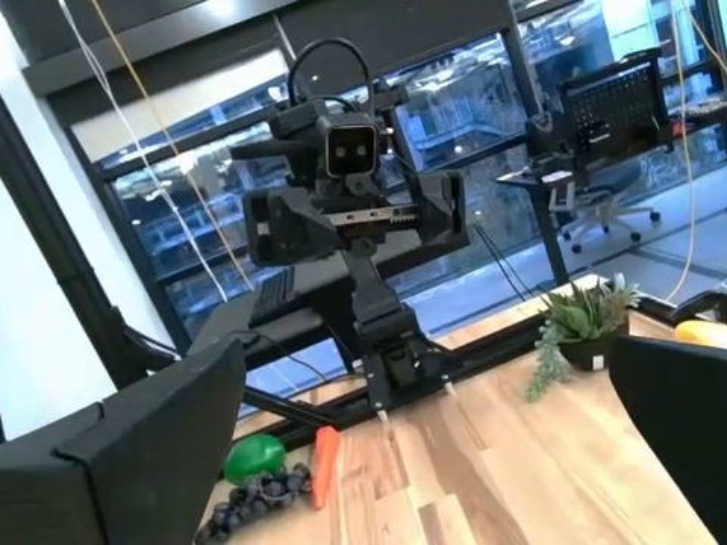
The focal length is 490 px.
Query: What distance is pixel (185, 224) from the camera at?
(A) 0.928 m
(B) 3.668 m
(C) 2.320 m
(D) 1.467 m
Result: B
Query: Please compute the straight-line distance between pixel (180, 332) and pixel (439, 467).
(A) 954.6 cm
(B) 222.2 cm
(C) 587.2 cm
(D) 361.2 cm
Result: D
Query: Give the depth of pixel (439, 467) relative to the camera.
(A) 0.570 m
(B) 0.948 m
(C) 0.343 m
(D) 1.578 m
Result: A
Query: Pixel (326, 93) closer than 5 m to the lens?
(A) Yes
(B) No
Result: A
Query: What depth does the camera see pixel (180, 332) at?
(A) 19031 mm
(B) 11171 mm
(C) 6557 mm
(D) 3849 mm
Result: D
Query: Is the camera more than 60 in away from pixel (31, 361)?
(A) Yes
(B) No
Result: A
